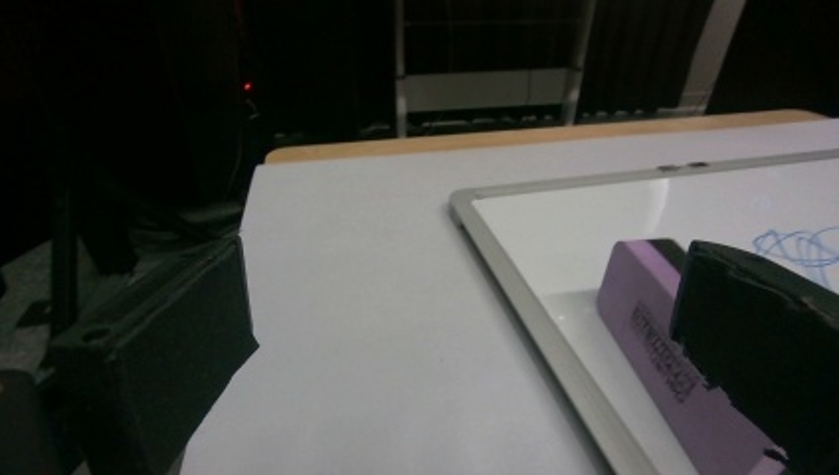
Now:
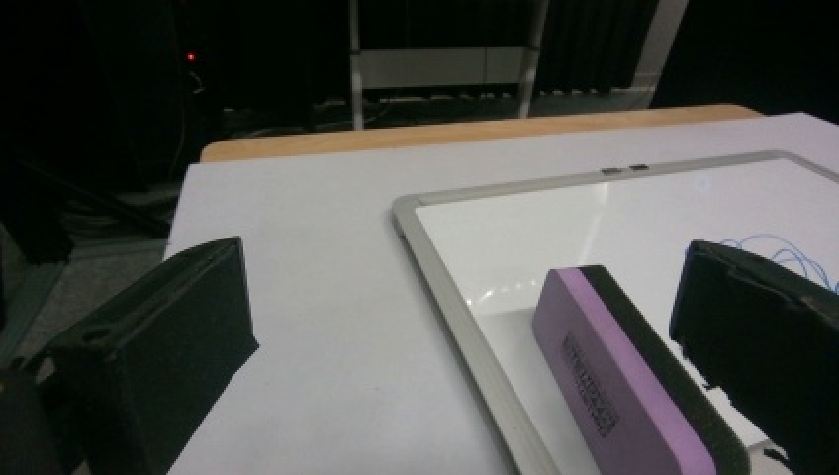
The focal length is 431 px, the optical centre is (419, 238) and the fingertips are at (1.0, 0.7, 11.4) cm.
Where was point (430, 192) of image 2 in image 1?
[486, 187]
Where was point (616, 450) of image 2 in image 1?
[695, 413]
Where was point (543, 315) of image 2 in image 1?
[608, 291]
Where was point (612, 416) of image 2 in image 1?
[691, 378]
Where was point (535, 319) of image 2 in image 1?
[599, 298]
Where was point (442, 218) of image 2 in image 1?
[499, 210]
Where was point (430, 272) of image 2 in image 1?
[490, 256]
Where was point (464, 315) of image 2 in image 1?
[526, 294]
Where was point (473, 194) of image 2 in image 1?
[529, 189]
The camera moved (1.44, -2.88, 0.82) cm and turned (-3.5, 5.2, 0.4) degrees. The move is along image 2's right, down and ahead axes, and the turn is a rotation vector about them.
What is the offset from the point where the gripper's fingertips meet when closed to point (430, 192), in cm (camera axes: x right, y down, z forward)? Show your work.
Match in image 1: (486, 187)
Lens distortion: small
Corrected for the turn = (486, 187) rotated by (3.5, -5.2, -0.4) degrees = (446, 160)
Parallax in y = 160 - 192 = -32 px
Pixels from centre = 160 - 238 = -78 px
Depth = (focal length * move down - pixels from centre * move ahead) / parallax = (431 * (-2.88) - (-78) * 0.82) / (-32) = (-1241.28 - (-63.96)) / (-32) = -1177.32 / (-32) = 36.8 cm
Right of the camera = (x - centre x) * depth / focal length = (430 - 419) * 36.8 / 431 = 0.9 cm
Down from the camera = (y - centre y) * depth / focal length = (192 - 238) * 36.8 / 431 = -3.9 cm
From the fingertips = (right, down, depth) - fingertips = (0.9, -3.9, 36.8) - (1.0, 0.7, 11.4) = (-0.1, -4.6, 25.4) cm
If I closed now, would that point be between the fingertips? no
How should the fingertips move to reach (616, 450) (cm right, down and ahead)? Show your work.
Match in image 1: (695, 413)
Lens distortion: small
Corrected for the turn = (695, 413) rotated by (3.5, -5.2, -0.4) degrees = (639, 373)
Parallax in y = 373 - 450 = -77 px
Pixels from centre = 373 - 238 = 135 px
Depth = (focal length * move down - pixels from centre * move ahead) / parallax = (431 * (-2.88) - 135 * 0.82) / (-77) = (-1241.28 - 110.7) / (-77) = -1351.98 / (-77) = 17.6 cm
Right of the camera = (x - centre x) * depth / focal length = (616 - 419) * 17.6 / 431 = 8.0 cm
Down from the camera = (y - centre y) * depth / focal length = (450 - 238) * 17.6 / 431 = 8.7 cm
From the fingertips = (right, down, depth) - fingertips = (8.0, 8.7, 17.6) - (1.0, 0.7, 11.4) = (7.0, 8.0, 6.2) cm
If I closed now, would that point be between the fingertips? no
